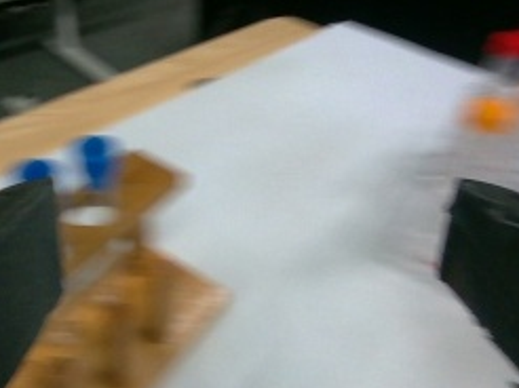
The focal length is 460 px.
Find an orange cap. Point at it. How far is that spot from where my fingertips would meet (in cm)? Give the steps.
Where the fingertips would meet: pixel (247, 216), depth ≈ 11.4 cm
Orange cap: pixel (492, 114), depth ≈ 22.7 cm
Ahead = object depth - fingertip depth = 22.7 - 11.4 = 11.3 cm
Right of the fingertips ≈ 13.2 cm
Down from the fingertips ≈ -4.3 cm
Straight-line distance = √(ahead² + right² + down²) = √(11.3² + 13.2² + (-4.3)²) = 17.9 cm
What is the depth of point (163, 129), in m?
0.406
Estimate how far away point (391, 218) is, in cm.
34.0
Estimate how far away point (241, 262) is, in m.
0.298
